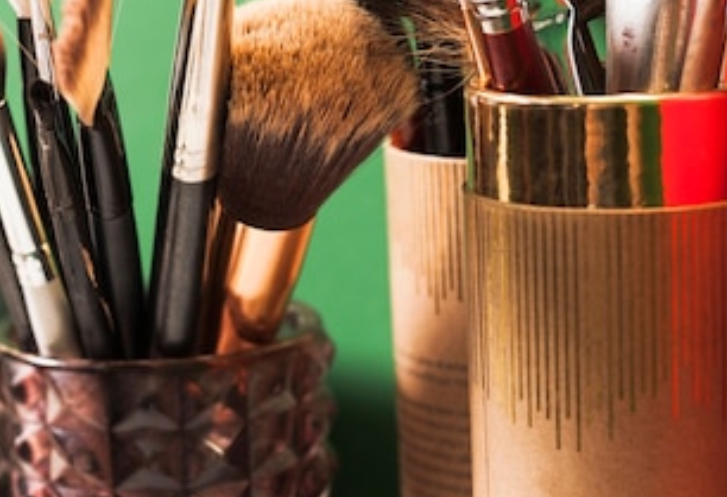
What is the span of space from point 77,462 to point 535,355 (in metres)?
0.15

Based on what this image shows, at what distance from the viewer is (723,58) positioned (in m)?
0.45

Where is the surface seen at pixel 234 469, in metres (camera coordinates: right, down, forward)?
(-0.04, 0.06, 0.56)

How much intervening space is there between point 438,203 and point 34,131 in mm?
112

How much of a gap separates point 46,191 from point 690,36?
18cm

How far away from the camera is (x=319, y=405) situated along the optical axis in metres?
0.59

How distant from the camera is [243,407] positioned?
56 cm

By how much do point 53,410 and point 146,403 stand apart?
0.09 feet

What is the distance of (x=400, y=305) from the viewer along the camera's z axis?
576mm

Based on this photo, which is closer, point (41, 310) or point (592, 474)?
point (592, 474)

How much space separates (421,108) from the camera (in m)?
0.55

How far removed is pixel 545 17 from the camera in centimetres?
48

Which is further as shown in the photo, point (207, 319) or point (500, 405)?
point (207, 319)

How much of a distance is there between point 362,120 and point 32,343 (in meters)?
0.13

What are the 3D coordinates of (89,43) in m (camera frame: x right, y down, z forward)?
(-0.07, -0.05, 0.50)

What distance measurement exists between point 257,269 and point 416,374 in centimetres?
6

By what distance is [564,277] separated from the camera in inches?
17.7

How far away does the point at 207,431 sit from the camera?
0.55m

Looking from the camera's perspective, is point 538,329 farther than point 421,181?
No

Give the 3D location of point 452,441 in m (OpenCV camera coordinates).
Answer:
(0.02, 0.05, 0.56)

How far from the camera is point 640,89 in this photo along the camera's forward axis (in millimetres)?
460
